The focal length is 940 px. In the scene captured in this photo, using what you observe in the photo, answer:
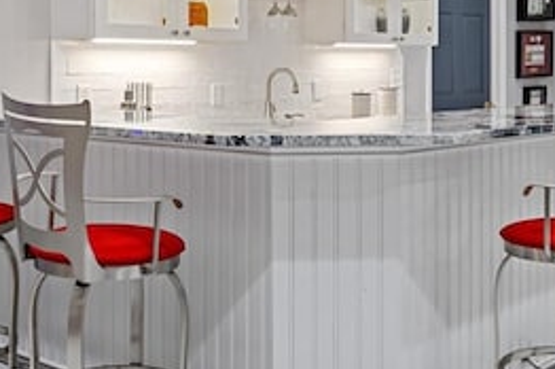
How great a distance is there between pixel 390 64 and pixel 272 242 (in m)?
3.66

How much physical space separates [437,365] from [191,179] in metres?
1.02

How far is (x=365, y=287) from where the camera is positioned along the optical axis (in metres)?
2.95

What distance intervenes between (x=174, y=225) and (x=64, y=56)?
1647 millimetres

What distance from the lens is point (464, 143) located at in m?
2.95

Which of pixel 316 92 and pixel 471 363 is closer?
pixel 471 363

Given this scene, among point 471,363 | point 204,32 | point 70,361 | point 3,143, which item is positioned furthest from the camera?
point 204,32

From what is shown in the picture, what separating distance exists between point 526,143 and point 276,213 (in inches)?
43.8

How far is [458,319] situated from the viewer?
322 centimetres

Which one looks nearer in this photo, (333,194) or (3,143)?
(333,194)

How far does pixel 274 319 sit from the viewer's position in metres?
2.94

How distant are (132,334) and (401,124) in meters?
1.11

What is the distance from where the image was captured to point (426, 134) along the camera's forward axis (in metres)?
2.76

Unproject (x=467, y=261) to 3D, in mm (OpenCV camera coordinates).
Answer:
(650, 263, 3215)

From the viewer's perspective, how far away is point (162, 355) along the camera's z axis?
3.38 m

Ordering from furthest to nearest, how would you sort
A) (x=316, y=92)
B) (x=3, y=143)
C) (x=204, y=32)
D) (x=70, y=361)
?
1. (x=316, y=92)
2. (x=204, y=32)
3. (x=3, y=143)
4. (x=70, y=361)

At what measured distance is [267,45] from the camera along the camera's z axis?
5460mm

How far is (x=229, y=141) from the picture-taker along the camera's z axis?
2849mm

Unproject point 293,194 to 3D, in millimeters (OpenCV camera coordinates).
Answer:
(50, 27, 2886)

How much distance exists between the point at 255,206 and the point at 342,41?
9.29ft

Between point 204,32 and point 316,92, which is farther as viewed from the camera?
point 316,92

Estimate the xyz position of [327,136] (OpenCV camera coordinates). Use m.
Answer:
(0.15, -0.14, 2.76)

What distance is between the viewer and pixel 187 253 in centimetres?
318
